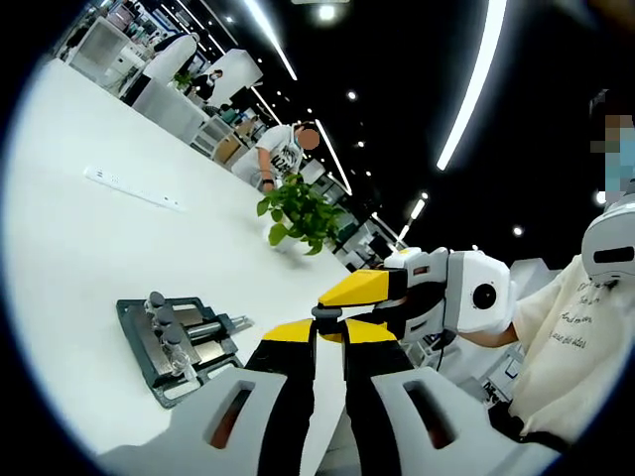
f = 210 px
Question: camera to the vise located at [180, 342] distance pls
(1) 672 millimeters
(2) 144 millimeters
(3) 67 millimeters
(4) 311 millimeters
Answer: (2)

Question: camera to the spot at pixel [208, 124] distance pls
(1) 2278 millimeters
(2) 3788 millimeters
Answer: (1)

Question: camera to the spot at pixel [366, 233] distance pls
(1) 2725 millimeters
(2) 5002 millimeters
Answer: (2)

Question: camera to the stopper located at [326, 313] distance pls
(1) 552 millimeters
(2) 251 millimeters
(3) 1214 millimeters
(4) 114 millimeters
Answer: (4)

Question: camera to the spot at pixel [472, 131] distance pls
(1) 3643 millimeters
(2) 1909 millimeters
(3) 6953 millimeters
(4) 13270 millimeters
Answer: (2)

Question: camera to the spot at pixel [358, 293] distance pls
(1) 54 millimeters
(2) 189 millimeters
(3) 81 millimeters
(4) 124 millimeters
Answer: (4)

